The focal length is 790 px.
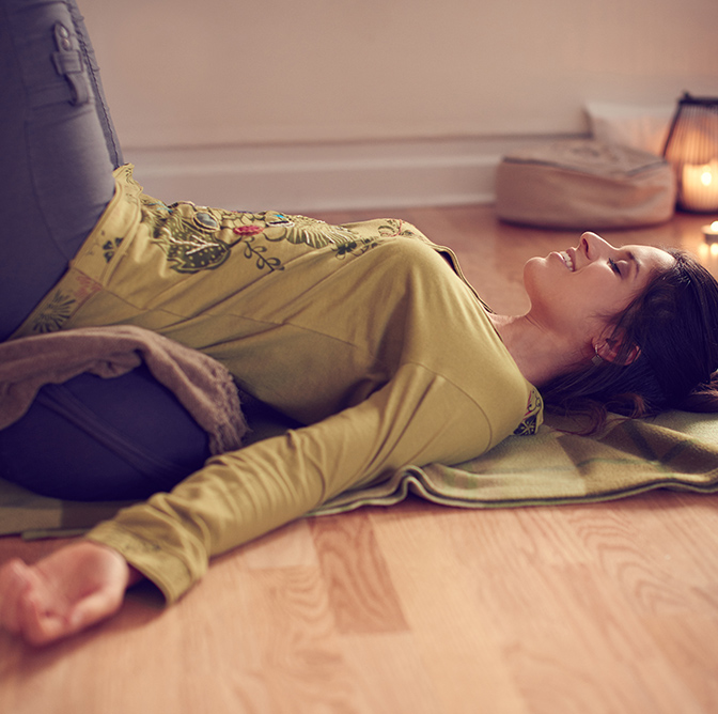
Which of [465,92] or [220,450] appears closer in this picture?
[220,450]

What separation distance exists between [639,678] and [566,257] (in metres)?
0.79

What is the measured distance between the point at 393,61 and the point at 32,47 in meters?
2.37

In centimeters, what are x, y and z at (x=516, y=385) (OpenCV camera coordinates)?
(26, 5, 129)

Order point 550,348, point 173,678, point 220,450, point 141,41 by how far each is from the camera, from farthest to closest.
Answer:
point 141,41, point 550,348, point 220,450, point 173,678

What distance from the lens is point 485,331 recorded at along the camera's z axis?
1.28 meters

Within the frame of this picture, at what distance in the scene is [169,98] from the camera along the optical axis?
10.4ft

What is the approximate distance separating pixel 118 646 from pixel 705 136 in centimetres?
314

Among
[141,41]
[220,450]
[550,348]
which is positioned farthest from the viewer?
[141,41]

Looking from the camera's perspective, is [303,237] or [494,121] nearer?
[303,237]

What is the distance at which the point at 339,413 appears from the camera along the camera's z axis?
125cm

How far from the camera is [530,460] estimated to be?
4.54 feet

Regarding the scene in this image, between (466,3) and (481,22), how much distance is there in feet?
0.34

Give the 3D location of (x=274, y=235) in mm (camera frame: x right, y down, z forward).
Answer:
(-143, -204, 1328)

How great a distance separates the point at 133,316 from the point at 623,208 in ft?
7.72

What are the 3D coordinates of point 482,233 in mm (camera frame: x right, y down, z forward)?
(472, -472, 3025)

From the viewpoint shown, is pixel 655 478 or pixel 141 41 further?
pixel 141 41

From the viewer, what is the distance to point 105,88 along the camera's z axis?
122 inches

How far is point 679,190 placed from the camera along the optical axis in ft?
10.9

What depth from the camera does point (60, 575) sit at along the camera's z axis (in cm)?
95

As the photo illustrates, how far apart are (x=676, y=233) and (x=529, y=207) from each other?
1.84ft

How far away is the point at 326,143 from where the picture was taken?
3383 millimetres

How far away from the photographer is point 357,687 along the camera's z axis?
2.88 ft
